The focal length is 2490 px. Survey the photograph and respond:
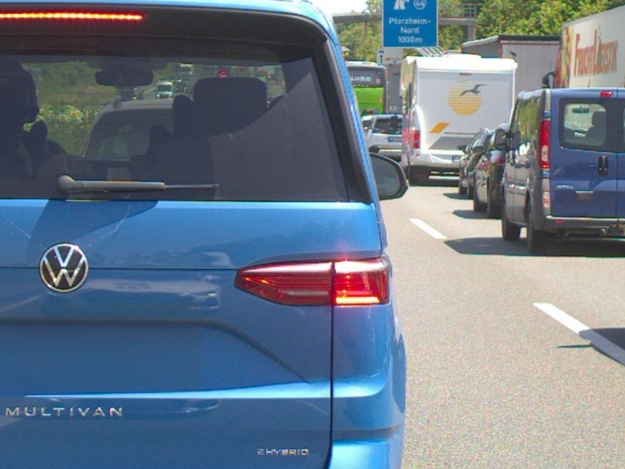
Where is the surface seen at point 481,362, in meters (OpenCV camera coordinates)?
(1.06, 0.80, 15.71)

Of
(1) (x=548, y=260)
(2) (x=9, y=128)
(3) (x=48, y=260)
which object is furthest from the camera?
(1) (x=548, y=260)

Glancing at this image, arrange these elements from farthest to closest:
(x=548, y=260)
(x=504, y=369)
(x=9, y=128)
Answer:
1. (x=548, y=260)
2. (x=504, y=369)
3. (x=9, y=128)

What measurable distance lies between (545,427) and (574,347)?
4.44m

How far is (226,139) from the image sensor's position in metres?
6.78

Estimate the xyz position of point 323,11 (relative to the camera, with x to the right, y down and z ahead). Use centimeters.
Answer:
(3, -65, 728)

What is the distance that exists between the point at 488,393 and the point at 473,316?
5545 mm

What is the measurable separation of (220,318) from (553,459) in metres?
4.81

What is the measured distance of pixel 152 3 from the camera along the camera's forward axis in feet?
22.9

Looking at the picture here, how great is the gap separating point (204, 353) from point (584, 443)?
5.34m

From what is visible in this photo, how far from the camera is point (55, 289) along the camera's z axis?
6.64 meters

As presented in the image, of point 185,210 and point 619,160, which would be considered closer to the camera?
point 185,210

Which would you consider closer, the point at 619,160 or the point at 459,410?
the point at 459,410

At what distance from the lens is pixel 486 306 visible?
66.2 ft

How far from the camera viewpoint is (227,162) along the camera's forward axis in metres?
6.82

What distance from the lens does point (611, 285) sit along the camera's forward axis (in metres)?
23.2

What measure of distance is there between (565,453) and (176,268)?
5235 mm

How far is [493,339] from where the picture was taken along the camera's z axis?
57.0 feet

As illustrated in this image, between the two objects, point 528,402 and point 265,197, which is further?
point 528,402

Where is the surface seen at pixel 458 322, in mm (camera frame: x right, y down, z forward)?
(1090, 655, 18702)

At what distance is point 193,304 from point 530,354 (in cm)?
973

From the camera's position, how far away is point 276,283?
6.72 metres

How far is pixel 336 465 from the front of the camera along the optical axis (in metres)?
6.73
